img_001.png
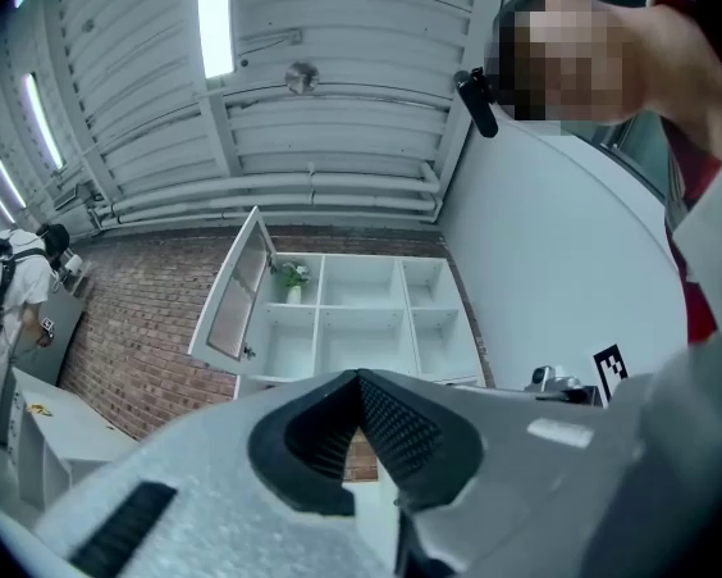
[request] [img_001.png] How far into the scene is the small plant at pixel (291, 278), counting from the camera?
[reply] About 1.00 m.
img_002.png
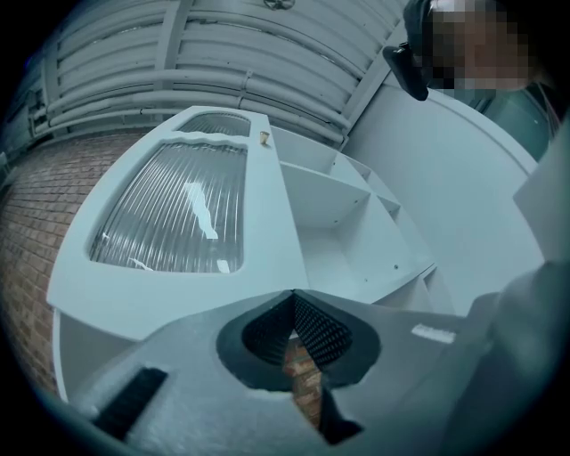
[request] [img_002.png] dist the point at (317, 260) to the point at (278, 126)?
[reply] I get 1.11 m.
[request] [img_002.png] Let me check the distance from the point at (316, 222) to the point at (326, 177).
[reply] It comes to 0.21 m.
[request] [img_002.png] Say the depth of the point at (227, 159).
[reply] It's about 0.20 m away.
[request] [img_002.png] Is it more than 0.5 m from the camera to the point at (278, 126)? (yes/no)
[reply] yes
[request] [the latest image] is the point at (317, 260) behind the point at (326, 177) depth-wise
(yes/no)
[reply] yes
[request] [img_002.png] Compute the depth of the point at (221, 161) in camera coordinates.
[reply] I'd estimate 0.20 m.
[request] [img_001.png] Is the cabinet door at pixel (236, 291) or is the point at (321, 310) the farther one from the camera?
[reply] The point at (321, 310) sits farther back.
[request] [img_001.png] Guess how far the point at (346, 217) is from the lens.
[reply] Around 1.58 m.
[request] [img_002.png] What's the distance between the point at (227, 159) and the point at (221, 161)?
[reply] approx 0.01 m
